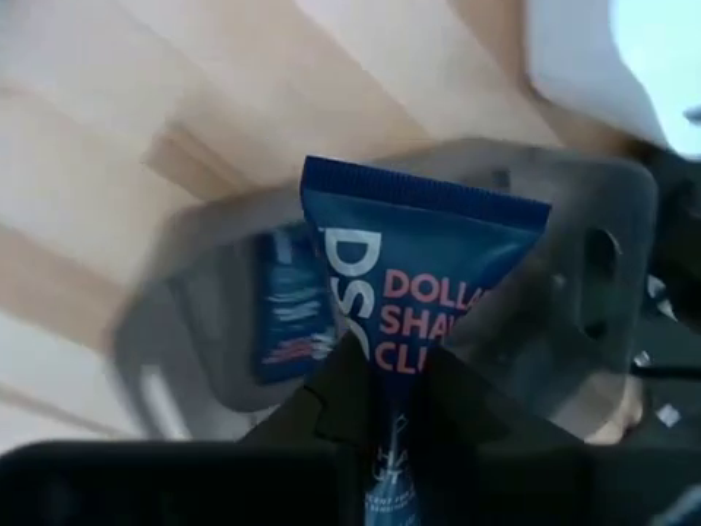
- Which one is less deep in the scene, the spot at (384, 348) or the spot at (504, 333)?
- the spot at (384, 348)
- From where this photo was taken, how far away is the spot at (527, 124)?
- 9.4 inches
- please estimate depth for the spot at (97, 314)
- 8.3 inches
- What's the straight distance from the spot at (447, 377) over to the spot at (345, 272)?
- 0.9 inches
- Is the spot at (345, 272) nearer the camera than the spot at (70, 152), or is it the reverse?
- the spot at (345, 272)
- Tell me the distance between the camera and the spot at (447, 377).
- 3.0 inches
